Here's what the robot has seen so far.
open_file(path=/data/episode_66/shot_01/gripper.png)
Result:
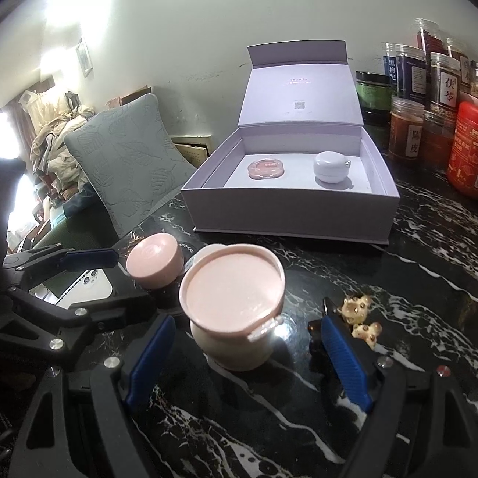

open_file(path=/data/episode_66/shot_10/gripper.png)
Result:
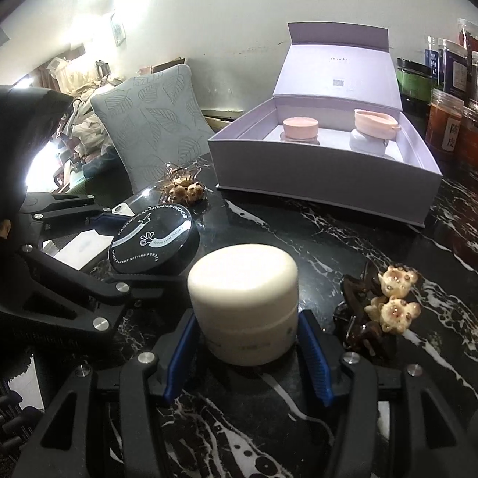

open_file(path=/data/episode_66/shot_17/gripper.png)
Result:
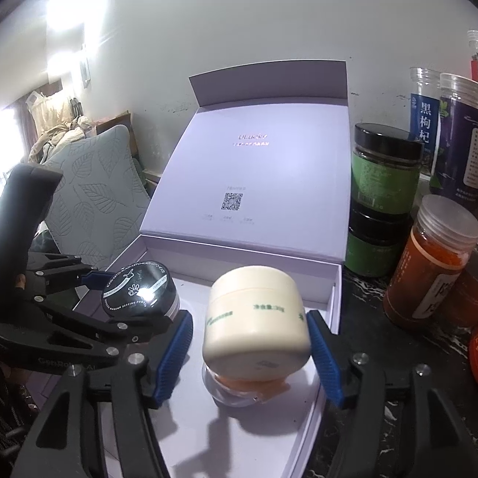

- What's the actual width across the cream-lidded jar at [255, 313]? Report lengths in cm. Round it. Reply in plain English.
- The estimated width of the cream-lidded jar at [255, 313] is 4 centimeters.
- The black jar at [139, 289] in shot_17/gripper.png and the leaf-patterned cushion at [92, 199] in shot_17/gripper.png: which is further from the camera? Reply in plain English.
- Checking the black jar at [139, 289] in shot_17/gripper.png against the leaf-patterned cushion at [92, 199] in shot_17/gripper.png, the farther from the camera turns out to be the leaf-patterned cushion.
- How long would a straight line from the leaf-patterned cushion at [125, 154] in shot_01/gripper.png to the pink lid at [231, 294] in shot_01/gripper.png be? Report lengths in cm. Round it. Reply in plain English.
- The real-world distance between the leaf-patterned cushion at [125, 154] in shot_01/gripper.png and the pink lid at [231, 294] in shot_01/gripper.png is approximately 86 centimeters.
